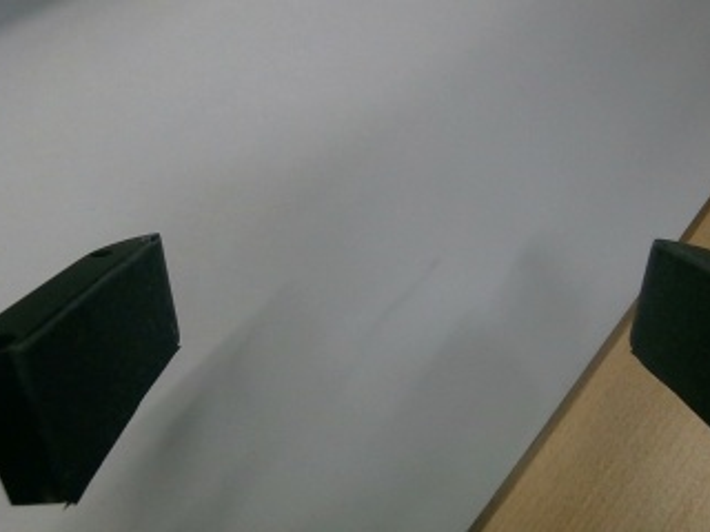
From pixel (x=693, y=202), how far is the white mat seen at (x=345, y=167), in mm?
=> That's roughly 107 millimeters.
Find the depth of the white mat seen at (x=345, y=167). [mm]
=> The camera is 146 millimeters from the white mat seen at (x=345, y=167).
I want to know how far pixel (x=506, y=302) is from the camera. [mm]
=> I'd estimate 127 millimeters.
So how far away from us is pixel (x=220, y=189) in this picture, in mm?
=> Roughly 142 millimeters.
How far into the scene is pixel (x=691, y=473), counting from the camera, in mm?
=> It's roughly 119 millimeters from the lens.
